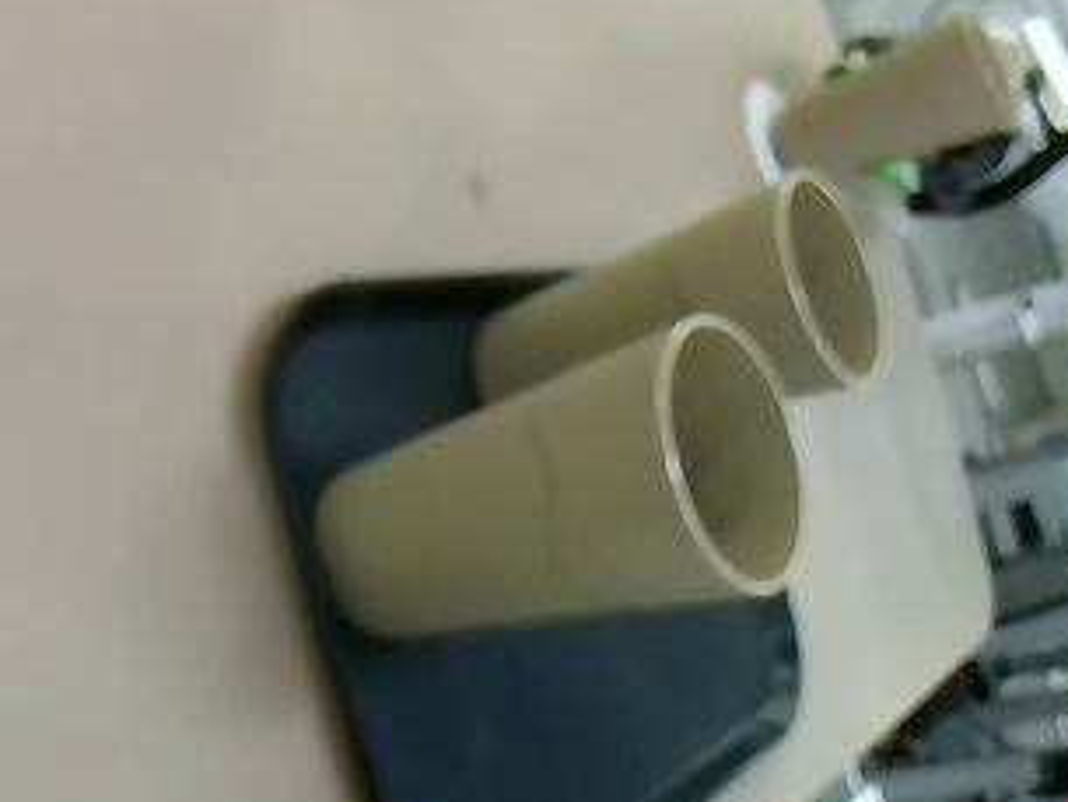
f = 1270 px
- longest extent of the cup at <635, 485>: 17 cm
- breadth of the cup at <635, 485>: 7 cm
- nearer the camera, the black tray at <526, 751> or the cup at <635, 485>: the cup
